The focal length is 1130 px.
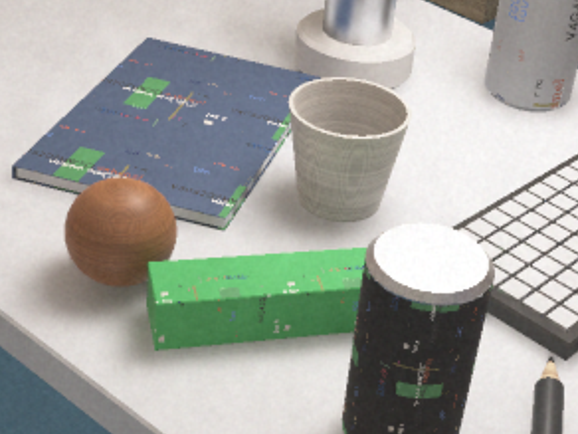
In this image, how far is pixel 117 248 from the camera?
67.7 centimetres

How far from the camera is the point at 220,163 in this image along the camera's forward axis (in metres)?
0.83

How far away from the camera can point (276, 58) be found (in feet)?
3.27

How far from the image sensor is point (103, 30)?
3.316ft

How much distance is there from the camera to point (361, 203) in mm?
786

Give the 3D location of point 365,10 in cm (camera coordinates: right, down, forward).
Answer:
(6.3, -17.1, 93.4)

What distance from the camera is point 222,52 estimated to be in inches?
39.24

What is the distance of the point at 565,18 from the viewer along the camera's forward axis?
2.958 ft

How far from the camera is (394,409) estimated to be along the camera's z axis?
0.58 m

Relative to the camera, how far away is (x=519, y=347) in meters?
0.70
